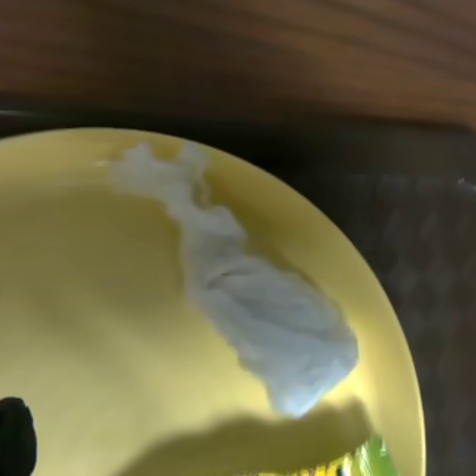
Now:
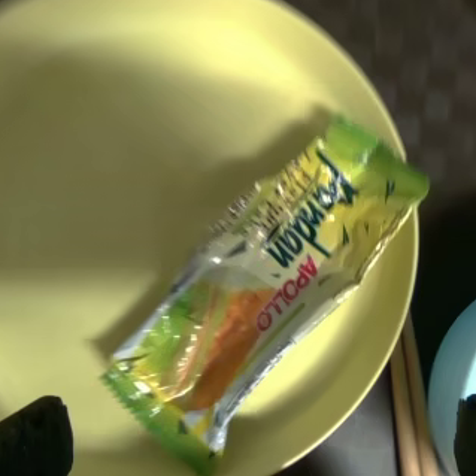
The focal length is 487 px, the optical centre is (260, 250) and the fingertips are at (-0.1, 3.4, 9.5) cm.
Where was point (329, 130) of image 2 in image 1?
[361, 448]
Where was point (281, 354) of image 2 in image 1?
out of view
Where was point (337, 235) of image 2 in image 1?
out of view
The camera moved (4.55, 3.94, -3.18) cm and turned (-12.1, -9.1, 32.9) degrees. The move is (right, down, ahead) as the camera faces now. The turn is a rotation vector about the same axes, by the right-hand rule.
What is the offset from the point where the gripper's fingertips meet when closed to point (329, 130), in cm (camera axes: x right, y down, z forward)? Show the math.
In image 1: (361, 448)
Lens distortion: small
With the camera's turn undone = (361, 448) rotated by (12.1, 9.1, -32.9) degrees = (500, 242)
Disparity in x = 500 - 329 = 171 px
Pixels from centre = 500 - 260 = 240 px
Depth = (focal length * move right - pixels from centre * move ahead) / disparity = (487 * 4.55 - 240 * (-3.18)) / 171 = (2215.85 - (-763.2)) / 171 = 2979.05 / 171 = 17.4 cm
Right of the camera = (x - centre x) * depth / focal length = (329 - 260) * 17.4 / 487 = 2.5 cm
Down from the camera = (y - centre y) * depth / focal length = (130 - 250) * 17.4 / 487 = -4.3 cm
Offset = (right, down, depth) - fingertips = (2.5, -4.3, 17.4) - (-0.1, 3.4, 9.5) = (2.6, -7.7, 7.9) cm
Between the fingers? no
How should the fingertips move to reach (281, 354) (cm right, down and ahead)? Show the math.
In image 1: out of view, so can't triangulate
Estimated depth ~ 17.2 cm
Right of the camera = (x - centre x) * depth / focal length = (281 - 260) * 17.2 / 487 = 0.7 cm
Down from the camera = (y - centre y) * depth / focal length = (354 - 250) * 17.2 / 487 = 3.7 cm
Offset = (right, down, depth) - fingertips = (0.7, 3.7, 17.2) - (-0.1, 3.4, 9.5) = (0.8, 0.3, 7.7) cm
Between the fingers? no
